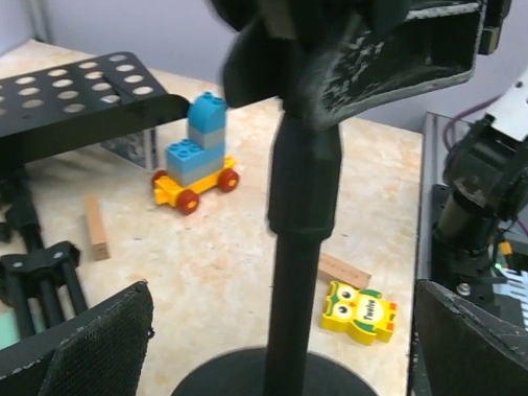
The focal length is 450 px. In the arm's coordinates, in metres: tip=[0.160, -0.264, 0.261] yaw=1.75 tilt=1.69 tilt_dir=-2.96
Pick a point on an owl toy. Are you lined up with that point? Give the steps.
Owl toy: at (358, 313)
Spot straight below the gripper: (274, 362)
Gap right in the picture ≈ 0.092 m
Gap up in the picture ≈ 0.171 m
Picture right, in the arm's axes = (cos(yaw), sin(yaw)) = (cos(1.75), sin(1.75)) = (-0.178, 0.984)
Picture up, in the arm's axes = (-sin(yaw), cos(yaw)) = (-0.984, -0.178)
Move = gap right × picture right + gap up × picture up = 0.092 × (-0.178, 0.984) + 0.171 × (-0.984, -0.178) = (-0.185, 0.060) m
Target = tip + move = (0.160, -0.264) + (-0.185, 0.060) = (-0.025, -0.204) m
Length of the move = √((-0.185)² + 0.060²) = 0.194 m
Lined up (within 0.02 m)? 0.194 ≥ 0.02, so no
